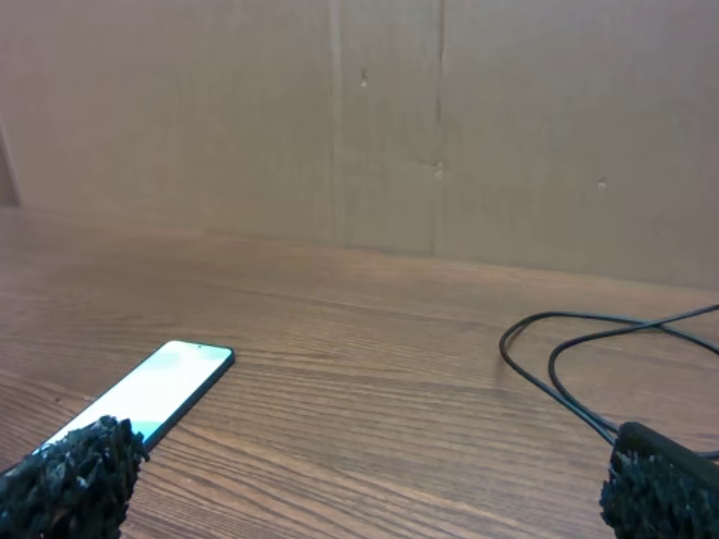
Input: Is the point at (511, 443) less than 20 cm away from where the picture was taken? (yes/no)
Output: no
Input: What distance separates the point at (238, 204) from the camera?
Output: I'd estimate 75.0 cm.
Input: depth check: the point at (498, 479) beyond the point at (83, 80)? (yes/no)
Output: no
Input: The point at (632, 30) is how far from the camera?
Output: About 47.7 cm from the camera.
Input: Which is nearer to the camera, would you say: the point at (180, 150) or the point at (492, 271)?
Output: The point at (492, 271) is the nearer one.
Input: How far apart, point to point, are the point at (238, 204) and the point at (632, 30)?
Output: Somewhere around 55.4 cm.
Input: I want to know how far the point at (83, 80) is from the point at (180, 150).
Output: 20.1 cm or so.
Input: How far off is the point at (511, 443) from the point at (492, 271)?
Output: The distance is about 28.9 cm.
